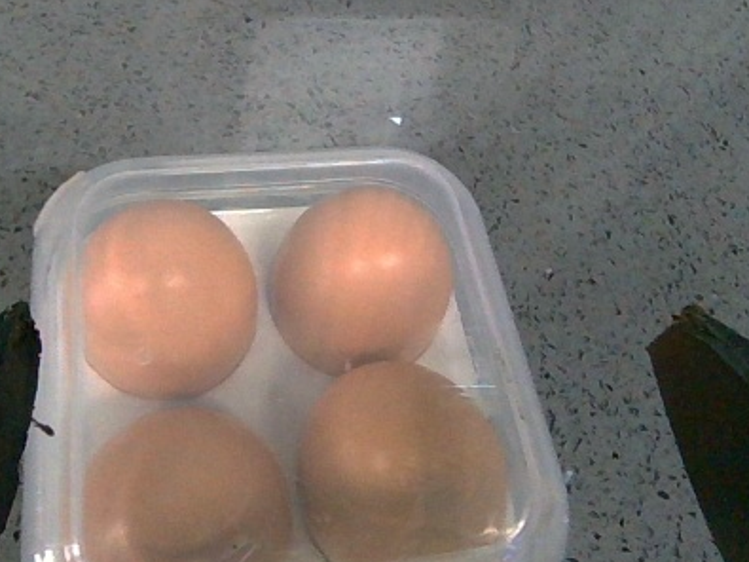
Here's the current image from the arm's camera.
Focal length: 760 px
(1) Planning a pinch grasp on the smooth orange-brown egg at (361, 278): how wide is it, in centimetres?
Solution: 3.8 cm
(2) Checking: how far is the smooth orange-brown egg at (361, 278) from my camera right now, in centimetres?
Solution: 15.3 cm
